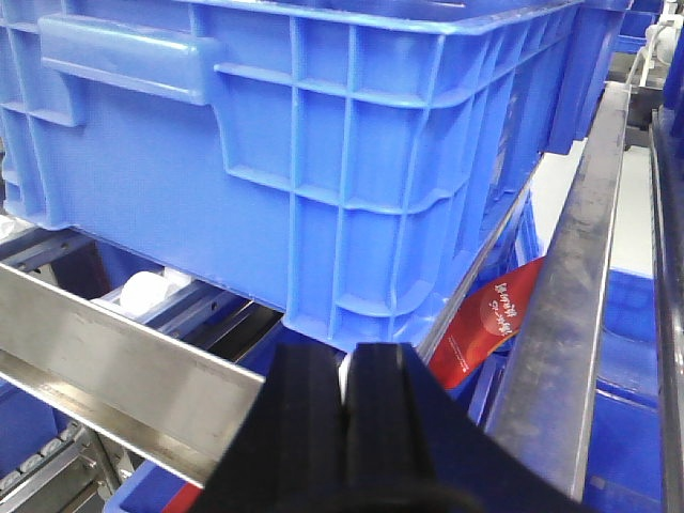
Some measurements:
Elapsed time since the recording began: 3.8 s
<question>Which is the closer of the two, the blue crate @ <321, 150> or point <643, 302>?</question>
<answer>the blue crate @ <321, 150></answer>
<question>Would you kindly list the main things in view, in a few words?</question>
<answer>Blue crate, metal rails, red packet, dark gripper.</answer>
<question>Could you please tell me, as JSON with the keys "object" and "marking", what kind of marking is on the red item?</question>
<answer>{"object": "red packet", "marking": "pale printed characters"}</answer>
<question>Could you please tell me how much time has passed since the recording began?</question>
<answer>The elapsed time is 3.8 s.</answer>
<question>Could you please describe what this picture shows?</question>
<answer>A close-up view shows a ribbed blue plastic crate resting by shiny metal rails, with a red packet with pale markings and more blue plastic nearby, and a dark gripper at the bottom edge.</answer>
